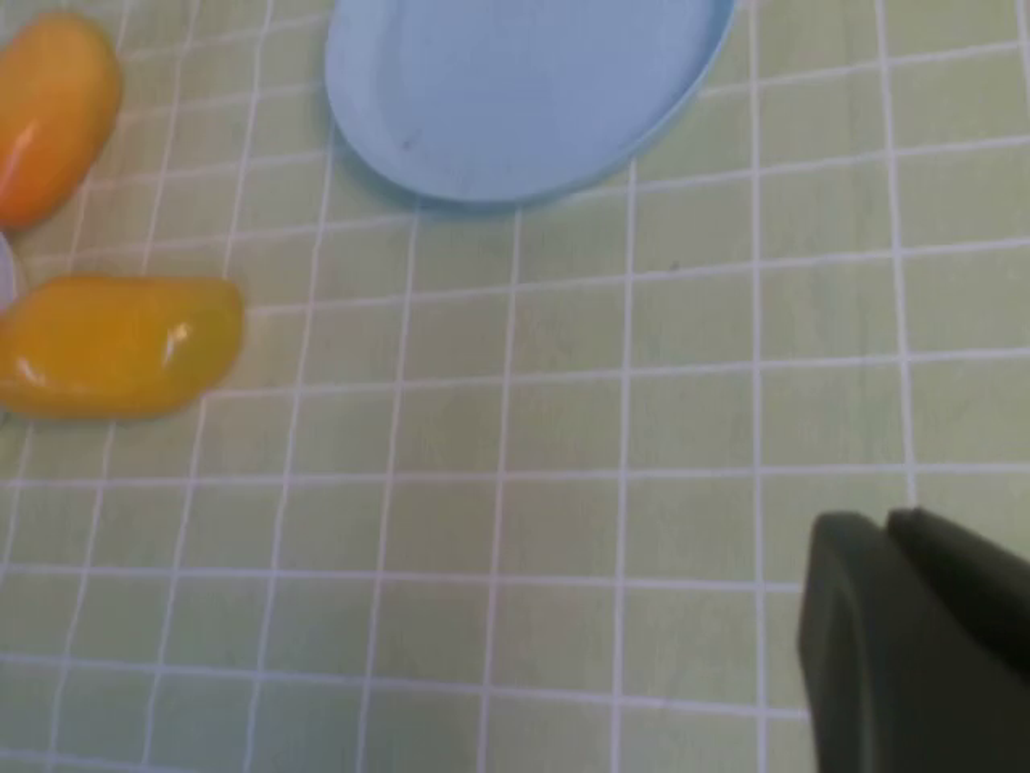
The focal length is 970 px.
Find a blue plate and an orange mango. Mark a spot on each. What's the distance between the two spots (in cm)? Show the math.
Blue plate: at (480, 103), depth: about 43.4 cm
Orange mango: at (94, 347), depth: about 40.2 cm
Offset across the image: about 19.1 cm
Depth offset = 43.4 - 40.2 = 3.2 cm
Straight-line distance = sqrt(offset across the image^2 + depth offset^2) = sqrt(19.1^2 + 3.2^2) = 19.4 cm
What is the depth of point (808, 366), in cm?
34.9
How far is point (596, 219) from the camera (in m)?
0.399
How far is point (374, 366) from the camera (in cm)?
41.5
